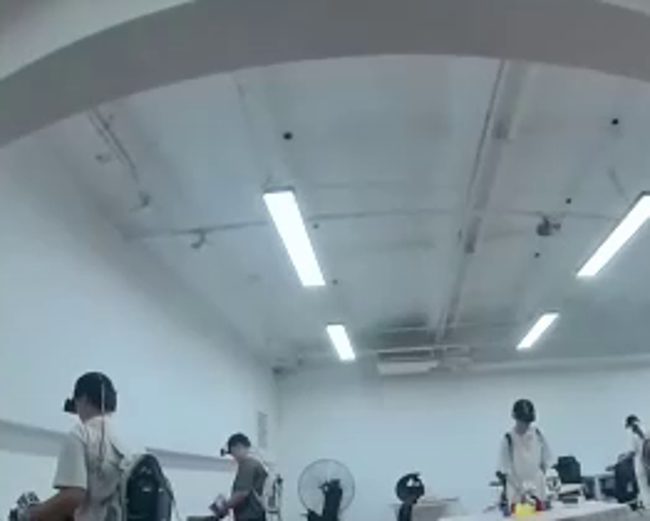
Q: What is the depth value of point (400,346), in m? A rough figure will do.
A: 5.65 meters
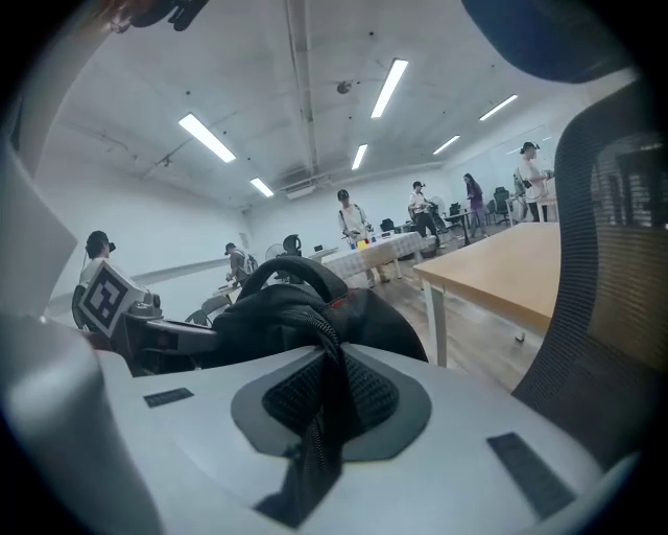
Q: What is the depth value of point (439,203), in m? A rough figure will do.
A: 5.05 meters
